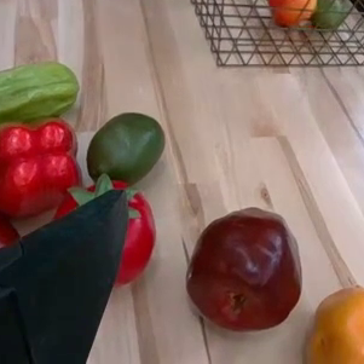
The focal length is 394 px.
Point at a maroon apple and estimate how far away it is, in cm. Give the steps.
Location: (246, 270)
Edges: (244, 209), (244, 330)
Size in pixels = 330 - 209 = 121 px
Physical size ≈ 7.6 cm
Distance = focal length * physical size / size in pixels = 394 * 7.6 / 121 = 24.7 cm
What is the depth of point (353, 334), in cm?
23.6
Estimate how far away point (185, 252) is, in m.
0.305
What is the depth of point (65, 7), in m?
0.458
